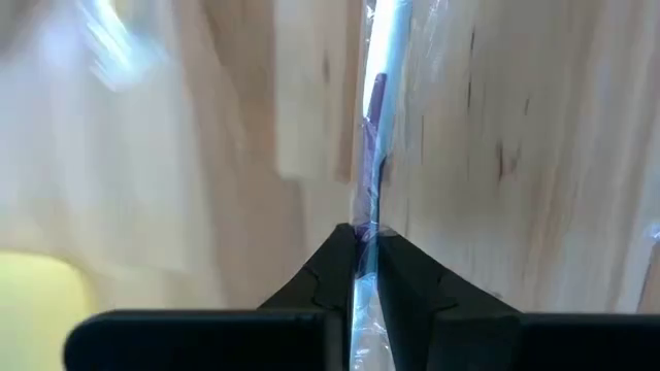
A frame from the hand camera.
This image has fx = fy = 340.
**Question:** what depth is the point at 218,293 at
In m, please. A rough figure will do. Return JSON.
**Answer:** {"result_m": 0.14}

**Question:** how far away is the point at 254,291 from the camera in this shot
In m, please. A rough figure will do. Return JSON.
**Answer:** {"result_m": 0.14}

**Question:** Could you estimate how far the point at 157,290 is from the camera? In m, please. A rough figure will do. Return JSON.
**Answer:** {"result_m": 0.15}

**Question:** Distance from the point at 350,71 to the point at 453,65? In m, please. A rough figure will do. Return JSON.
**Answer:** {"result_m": 0.03}

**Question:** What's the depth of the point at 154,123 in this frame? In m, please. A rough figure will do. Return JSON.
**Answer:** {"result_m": 0.13}

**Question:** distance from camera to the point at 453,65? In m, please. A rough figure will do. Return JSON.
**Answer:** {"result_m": 0.11}

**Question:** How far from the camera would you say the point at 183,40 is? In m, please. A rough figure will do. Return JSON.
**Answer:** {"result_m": 0.12}

